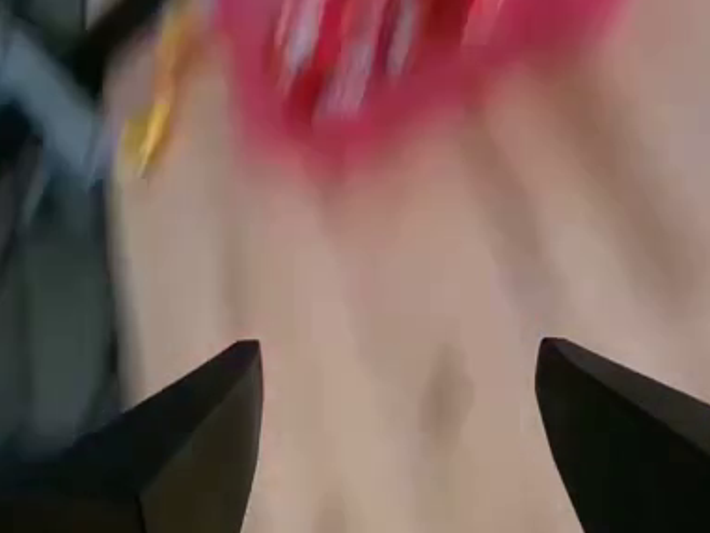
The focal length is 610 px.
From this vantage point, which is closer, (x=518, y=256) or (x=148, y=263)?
(x=518, y=256)

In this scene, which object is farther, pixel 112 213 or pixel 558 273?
pixel 112 213

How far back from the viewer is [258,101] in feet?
1.423

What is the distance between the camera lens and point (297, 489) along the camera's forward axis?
0.380 meters

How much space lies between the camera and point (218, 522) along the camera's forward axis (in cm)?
8.0

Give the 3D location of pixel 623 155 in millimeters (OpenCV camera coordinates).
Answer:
(146, -60, 328)

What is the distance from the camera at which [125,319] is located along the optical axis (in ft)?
1.669

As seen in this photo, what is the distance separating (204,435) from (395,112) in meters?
0.315

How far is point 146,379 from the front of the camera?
18.79 inches

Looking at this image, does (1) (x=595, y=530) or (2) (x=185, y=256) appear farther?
(2) (x=185, y=256)

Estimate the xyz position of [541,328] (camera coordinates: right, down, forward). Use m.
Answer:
(0.101, 0.034, 0.327)

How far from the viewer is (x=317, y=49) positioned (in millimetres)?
423

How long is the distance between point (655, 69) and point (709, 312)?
137 mm

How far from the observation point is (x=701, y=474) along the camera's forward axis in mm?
64

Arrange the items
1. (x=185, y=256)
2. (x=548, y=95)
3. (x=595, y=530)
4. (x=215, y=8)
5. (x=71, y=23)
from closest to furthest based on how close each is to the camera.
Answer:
(x=595, y=530) < (x=548, y=95) < (x=215, y=8) < (x=185, y=256) < (x=71, y=23)

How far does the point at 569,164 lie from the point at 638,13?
9.7 cm

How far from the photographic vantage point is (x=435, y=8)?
1.267 feet

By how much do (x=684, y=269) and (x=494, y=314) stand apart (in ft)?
0.324

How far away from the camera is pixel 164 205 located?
1.712 ft

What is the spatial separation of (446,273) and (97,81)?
1.509 ft

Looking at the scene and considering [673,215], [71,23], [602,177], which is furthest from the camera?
[71,23]

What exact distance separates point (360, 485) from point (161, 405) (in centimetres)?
30.4

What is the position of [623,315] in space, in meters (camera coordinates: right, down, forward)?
(0.136, 0.025, 0.307)
